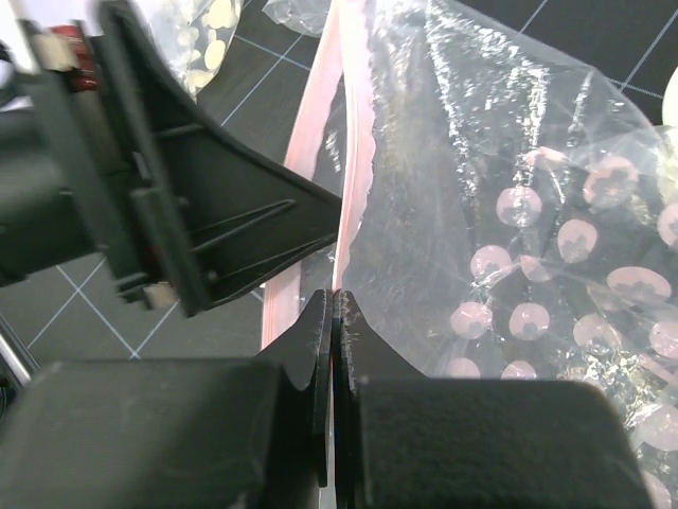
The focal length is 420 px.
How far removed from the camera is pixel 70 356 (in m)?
0.383

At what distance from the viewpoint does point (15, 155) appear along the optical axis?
0.411 feet

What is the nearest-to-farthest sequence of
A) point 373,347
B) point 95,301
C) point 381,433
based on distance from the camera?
1. point 381,433
2. point 373,347
3. point 95,301

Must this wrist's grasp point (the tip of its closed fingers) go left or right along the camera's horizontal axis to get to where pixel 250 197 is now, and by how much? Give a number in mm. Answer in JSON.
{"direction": "left", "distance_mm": 31}

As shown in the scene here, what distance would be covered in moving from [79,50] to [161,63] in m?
0.024

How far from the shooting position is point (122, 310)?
0.387 metres

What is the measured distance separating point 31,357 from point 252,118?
12.48 inches

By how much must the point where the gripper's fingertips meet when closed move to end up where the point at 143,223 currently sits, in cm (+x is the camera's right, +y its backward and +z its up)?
(-6.0, 1.8, 2.8)

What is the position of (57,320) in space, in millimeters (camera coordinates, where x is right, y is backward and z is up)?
(-277, -402, -65)

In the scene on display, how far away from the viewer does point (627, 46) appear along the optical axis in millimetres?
352

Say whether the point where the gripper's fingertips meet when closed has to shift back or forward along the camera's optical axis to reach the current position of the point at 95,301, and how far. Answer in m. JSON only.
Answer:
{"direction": "forward", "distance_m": 0.249}

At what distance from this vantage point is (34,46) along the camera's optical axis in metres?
0.112

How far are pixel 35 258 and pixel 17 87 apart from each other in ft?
0.183

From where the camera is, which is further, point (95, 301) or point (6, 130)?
point (95, 301)

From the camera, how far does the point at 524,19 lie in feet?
1.276

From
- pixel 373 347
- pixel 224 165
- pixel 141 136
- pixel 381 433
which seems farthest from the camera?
pixel 224 165

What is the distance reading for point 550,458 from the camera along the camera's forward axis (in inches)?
1.18

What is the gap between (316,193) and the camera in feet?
0.556

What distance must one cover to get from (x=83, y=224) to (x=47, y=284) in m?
0.359

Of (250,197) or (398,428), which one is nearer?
(398,428)

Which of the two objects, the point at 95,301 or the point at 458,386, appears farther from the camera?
the point at 95,301

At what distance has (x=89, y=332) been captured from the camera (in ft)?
1.272

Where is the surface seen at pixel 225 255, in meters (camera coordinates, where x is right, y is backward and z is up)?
(-0.044, -0.157, 0.000)

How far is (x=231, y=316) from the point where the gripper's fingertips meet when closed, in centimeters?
22.9

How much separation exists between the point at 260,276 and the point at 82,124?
0.079m

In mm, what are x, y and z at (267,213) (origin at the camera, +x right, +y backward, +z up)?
(-29, -162, 16)

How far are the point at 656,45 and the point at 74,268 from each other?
575 millimetres
